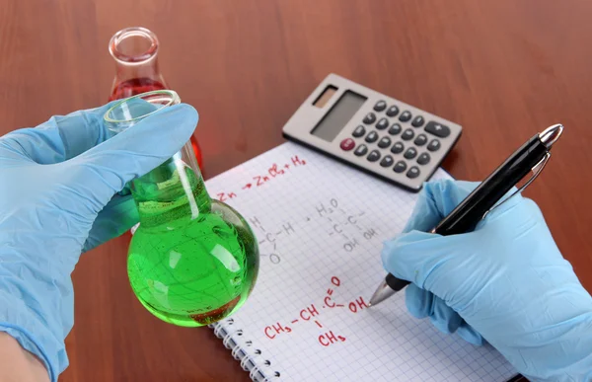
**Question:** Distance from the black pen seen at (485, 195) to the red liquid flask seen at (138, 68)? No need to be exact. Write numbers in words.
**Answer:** two hundred thirty-seven millimetres

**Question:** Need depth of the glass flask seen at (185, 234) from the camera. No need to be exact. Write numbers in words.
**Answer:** five hundred fifty-five millimetres

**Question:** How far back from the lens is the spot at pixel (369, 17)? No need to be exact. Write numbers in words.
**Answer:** eight hundred eight millimetres

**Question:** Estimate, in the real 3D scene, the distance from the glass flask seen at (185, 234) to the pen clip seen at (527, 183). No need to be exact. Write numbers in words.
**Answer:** two hundred two millimetres

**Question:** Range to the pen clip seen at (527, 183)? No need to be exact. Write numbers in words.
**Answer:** six hundred sixteen millimetres

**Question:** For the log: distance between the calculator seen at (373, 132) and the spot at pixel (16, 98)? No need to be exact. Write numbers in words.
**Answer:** two hundred fifty-seven millimetres

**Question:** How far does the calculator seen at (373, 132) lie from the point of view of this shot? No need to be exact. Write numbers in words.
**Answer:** seven hundred twenty-three millimetres

